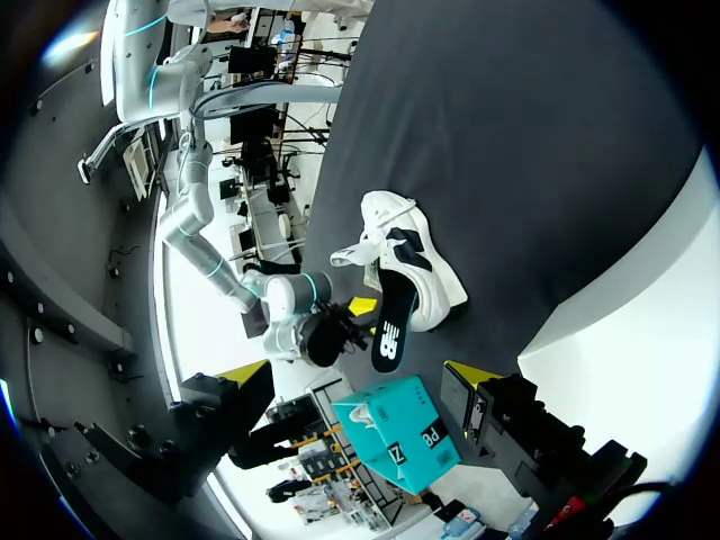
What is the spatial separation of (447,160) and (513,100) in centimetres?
15.1

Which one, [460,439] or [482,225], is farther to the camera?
[460,439]

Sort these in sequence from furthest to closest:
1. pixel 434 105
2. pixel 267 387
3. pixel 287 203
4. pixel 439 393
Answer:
1. pixel 287 203
2. pixel 439 393
3. pixel 434 105
4. pixel 267 387

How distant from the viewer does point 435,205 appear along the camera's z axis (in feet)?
1.227

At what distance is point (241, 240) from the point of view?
3542 millimetres

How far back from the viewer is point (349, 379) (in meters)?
1.034

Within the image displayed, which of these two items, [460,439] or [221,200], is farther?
[221,200]

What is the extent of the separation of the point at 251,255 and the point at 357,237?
3253 millimetres

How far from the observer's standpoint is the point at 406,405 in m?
0.489

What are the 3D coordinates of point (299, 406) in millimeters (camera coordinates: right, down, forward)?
(-690, 1555, 2464)

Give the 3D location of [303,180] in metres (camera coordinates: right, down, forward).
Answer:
(-0.776, -1.355, 3.125)

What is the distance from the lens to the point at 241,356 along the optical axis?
2.962 m

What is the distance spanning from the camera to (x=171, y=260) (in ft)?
10.468

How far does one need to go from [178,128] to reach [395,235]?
724.5 centimetres

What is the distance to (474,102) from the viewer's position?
0.791 ft

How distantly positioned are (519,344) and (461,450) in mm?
364

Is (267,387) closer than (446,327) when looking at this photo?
Yes

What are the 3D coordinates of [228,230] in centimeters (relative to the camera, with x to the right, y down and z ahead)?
(-235.9, -84.0, 384.1)

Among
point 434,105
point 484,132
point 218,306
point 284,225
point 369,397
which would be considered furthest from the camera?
point 218,306

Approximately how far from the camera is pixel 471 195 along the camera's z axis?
306 millimetres

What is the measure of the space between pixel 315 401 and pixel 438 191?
8.914ft

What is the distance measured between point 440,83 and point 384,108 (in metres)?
0.154

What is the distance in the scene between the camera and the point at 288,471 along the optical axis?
7.535 ft
